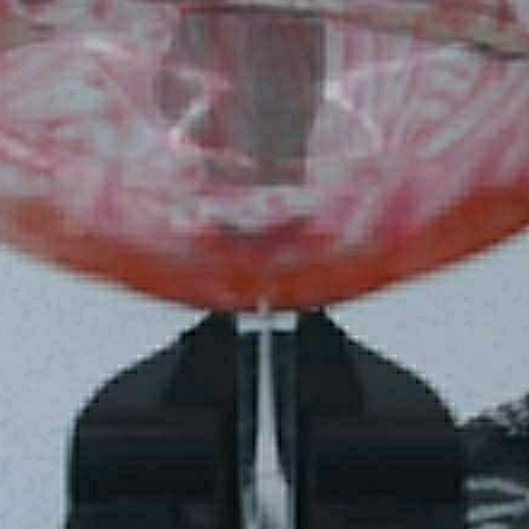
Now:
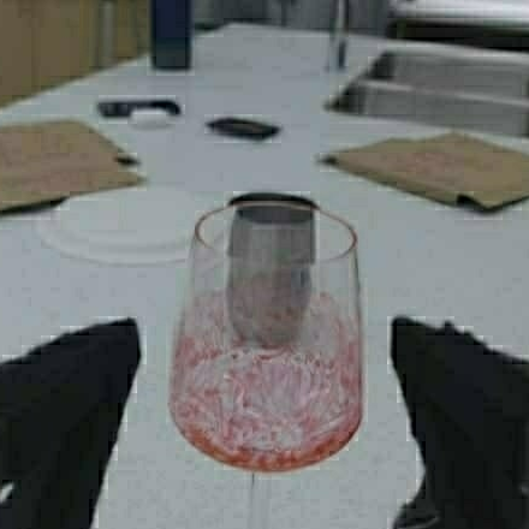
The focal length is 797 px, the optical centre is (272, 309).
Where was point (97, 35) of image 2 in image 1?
out of view
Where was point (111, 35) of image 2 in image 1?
out of view
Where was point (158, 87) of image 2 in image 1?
out of view
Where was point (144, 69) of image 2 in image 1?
out of view
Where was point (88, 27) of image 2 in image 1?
out of view
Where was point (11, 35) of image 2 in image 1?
out of view
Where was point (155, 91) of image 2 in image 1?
out of view
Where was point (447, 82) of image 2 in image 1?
out of view
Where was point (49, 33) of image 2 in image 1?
out of view
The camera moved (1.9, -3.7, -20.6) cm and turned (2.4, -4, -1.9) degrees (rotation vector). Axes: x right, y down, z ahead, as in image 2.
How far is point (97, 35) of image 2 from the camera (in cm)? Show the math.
Same point in image 1: out of view, so can't triangulate
Depth ≈ 370.9 cm
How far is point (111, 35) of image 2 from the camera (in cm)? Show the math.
Same point in image 1: out of view, so can't triangulate
Depth ≈ 361.2 cm
